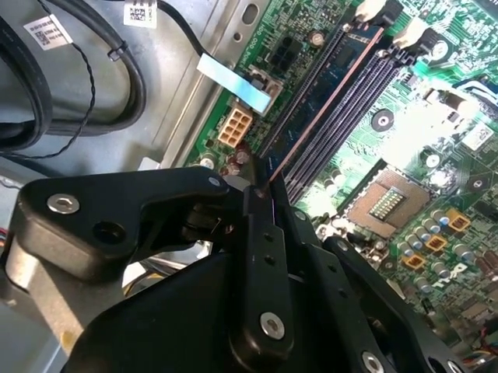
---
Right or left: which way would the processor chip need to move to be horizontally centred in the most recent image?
left
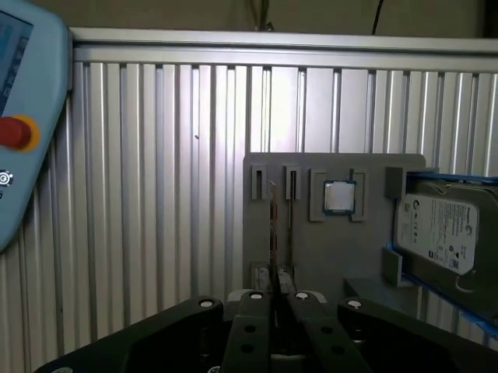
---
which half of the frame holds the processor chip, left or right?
right
